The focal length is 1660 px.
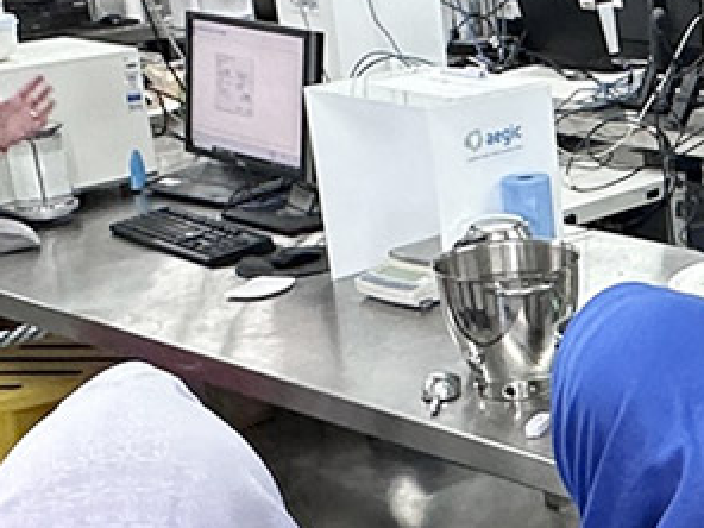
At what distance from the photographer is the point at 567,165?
150 inches

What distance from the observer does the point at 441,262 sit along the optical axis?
2.42 m

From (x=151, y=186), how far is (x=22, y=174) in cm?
27

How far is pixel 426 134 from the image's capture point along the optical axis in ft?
9.42

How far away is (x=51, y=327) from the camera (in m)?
3.17

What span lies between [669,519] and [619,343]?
0.18 meters

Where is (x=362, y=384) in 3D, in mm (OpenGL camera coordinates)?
(35, -177, -2586)

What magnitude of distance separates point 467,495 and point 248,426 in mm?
681

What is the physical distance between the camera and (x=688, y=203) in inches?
149

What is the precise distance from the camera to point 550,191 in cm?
292

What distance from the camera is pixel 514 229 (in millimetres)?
2667

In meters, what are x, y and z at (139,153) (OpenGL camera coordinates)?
(-0.39, 0.23, -3.80)

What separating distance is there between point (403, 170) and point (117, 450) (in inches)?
71.9

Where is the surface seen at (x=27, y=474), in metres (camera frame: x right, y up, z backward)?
(-0.19, -0.13, -1.19)

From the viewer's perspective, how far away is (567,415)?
5.17 ft

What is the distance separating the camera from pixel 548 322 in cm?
238
